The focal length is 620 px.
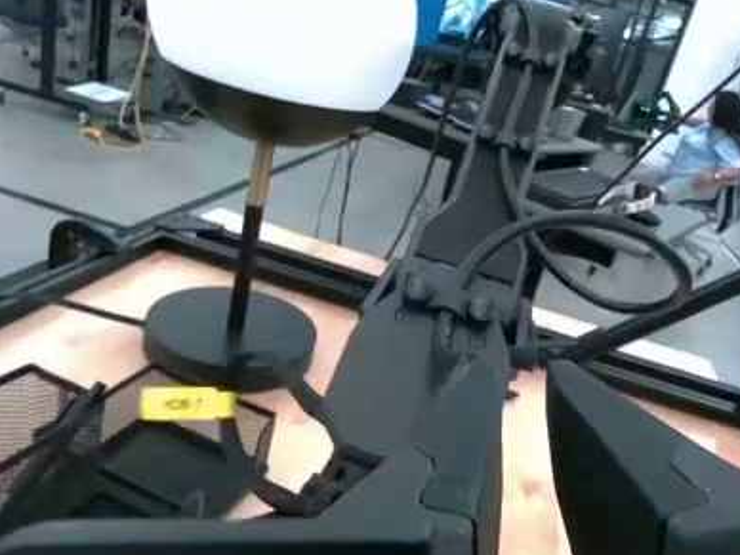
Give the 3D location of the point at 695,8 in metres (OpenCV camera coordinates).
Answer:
(2.443, -2.033, 4.310)

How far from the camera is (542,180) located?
122.4 cm

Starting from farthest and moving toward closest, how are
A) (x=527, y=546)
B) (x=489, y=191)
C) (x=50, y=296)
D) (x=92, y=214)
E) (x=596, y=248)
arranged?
(x=92, y=214) > (x=596, y=248) > (x=50, y=296) > (x=527, y=546) > (x=489, y=191)

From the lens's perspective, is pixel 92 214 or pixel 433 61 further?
pixel 92 214

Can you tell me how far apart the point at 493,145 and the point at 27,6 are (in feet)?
16.540

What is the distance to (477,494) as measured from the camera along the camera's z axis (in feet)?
0.201

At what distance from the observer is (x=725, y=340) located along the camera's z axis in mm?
3037

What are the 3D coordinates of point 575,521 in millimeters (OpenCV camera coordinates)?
(29, 34, 84)

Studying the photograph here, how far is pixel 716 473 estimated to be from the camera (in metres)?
0.060

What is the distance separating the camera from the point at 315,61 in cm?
44.1

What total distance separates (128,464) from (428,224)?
27.8 cm

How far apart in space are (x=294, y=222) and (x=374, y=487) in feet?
11.048

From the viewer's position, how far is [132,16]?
4.473m

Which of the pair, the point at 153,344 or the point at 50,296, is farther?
the point at 50,296

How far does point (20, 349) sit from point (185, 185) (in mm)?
3270

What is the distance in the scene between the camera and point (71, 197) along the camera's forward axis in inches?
125.35

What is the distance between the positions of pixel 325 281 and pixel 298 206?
9.503 feet

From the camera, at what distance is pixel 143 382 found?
472 millimetres

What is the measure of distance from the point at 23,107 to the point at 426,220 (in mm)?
4741

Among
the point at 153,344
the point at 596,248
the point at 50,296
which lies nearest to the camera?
the point at 153,344

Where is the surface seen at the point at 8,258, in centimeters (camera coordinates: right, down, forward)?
(-135.8, -7.4, 256.1)

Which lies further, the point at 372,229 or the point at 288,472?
the point at 372,229

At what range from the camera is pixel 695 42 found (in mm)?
4388
